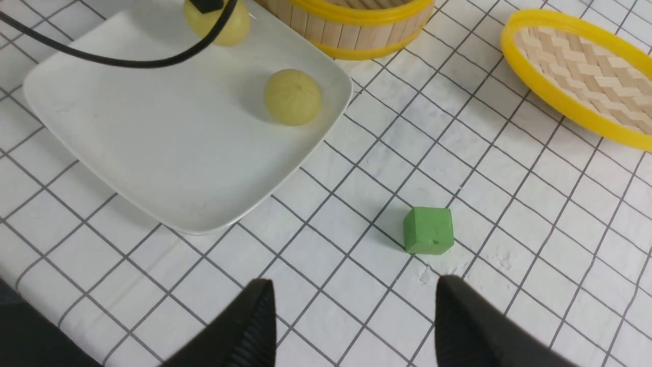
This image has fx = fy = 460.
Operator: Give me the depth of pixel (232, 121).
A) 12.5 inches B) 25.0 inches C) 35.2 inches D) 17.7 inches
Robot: D
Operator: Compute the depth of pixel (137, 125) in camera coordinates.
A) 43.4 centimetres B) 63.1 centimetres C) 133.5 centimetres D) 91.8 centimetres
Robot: A
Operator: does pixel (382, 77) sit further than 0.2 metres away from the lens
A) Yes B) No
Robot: A
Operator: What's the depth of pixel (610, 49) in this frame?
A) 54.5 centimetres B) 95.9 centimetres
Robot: A
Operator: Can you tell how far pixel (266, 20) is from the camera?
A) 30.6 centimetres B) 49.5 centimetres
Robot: B
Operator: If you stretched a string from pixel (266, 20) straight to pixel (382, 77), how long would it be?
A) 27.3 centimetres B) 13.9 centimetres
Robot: B
